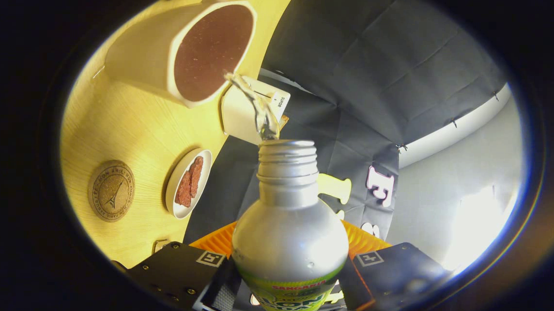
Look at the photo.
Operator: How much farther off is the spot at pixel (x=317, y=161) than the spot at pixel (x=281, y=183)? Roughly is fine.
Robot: 72 centimeters.
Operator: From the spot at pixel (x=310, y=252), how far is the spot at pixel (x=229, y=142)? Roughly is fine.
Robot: 66 centimeters.
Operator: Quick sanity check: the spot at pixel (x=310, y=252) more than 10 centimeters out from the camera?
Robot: Nope.
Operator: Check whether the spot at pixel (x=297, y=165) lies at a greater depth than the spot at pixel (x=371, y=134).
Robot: Nope.
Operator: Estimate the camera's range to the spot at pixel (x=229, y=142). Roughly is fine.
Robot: 67 centimeters.
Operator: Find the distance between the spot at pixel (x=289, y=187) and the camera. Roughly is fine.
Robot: 7 centimeters.
